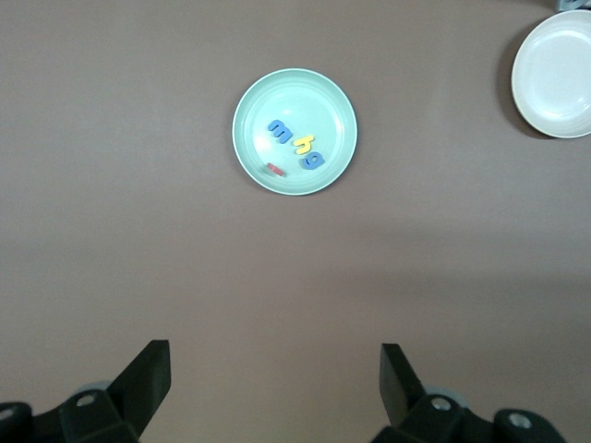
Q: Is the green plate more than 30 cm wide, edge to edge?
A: no
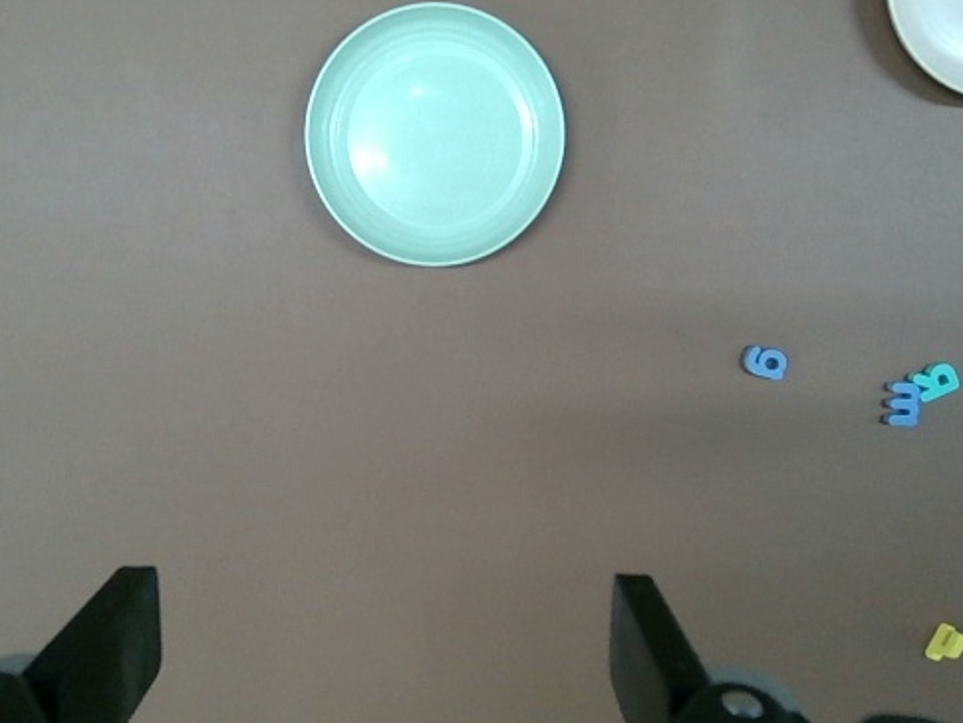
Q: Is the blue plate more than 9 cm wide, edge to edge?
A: yes
